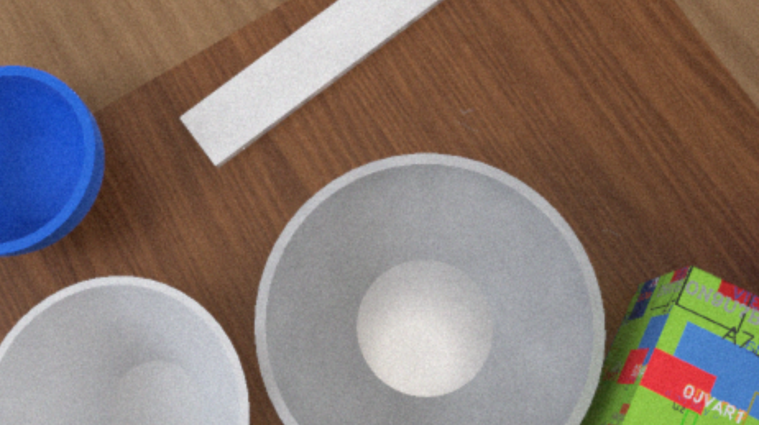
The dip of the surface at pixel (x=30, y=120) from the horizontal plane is 46°.
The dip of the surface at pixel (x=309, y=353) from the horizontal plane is 47°.
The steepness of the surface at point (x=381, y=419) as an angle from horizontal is 41°.
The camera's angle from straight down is 11°.
